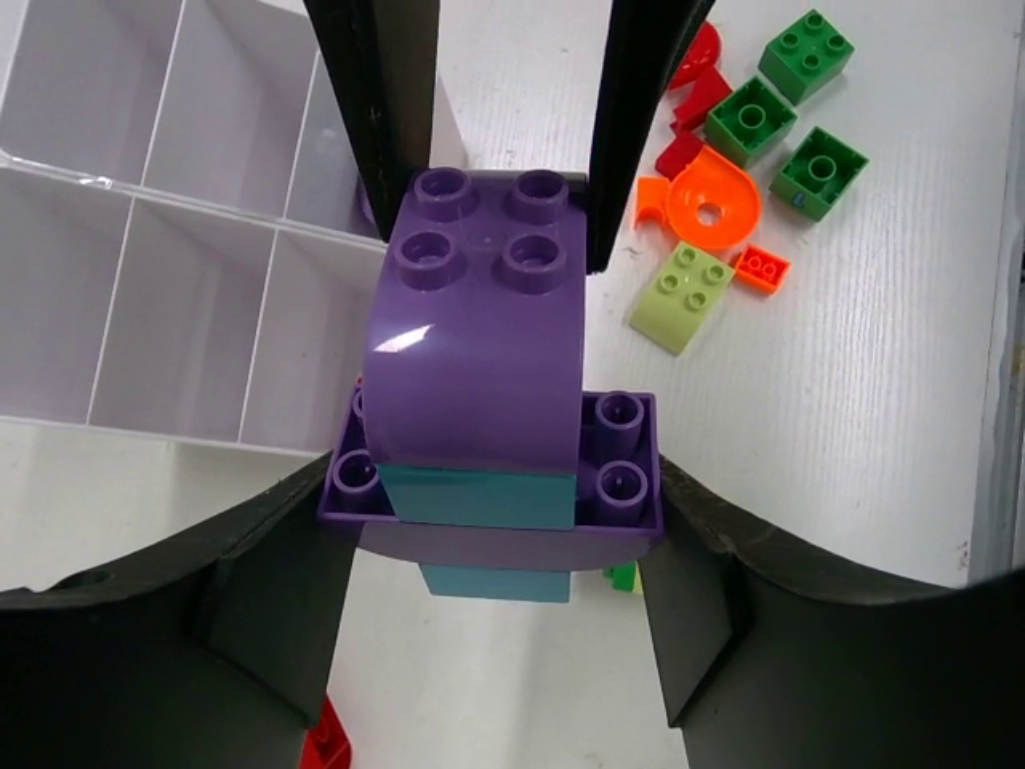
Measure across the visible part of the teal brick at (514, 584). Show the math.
Physical size ≈ 3.3 cm
Opposite edges: (425, 579), (569, 588)
Size in the image = √((569 - 425)² + (588 - 579)²) = 144 px
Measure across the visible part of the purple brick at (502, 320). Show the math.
Physical size ≈ 3.1 cm
Opposite edges: (372, 315), (584, 324)
Size in the image = √((584 - 372)² + (324 - 315)²) = 212 px
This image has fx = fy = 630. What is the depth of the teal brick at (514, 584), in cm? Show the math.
Distance = focal length · physical size / size in the image = 630 · 3.3 / 144 = 14.4 cm
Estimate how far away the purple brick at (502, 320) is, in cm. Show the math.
Distance = focal length · physical size / size in the image = 630 · 3.1 / 212 = 9.2 cm
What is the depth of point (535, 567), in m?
0.13
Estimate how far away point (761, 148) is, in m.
0.32
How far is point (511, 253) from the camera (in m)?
0.10
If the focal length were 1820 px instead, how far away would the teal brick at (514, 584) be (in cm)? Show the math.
Distance = focal length · physical size / size in the image = 1820 · 3.3 / 144 = 41.7 cm
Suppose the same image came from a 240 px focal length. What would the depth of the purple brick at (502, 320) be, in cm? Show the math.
Distance = focal length · physical size / size in the image = 240 · 3.1 / 212 = 3.5 cm
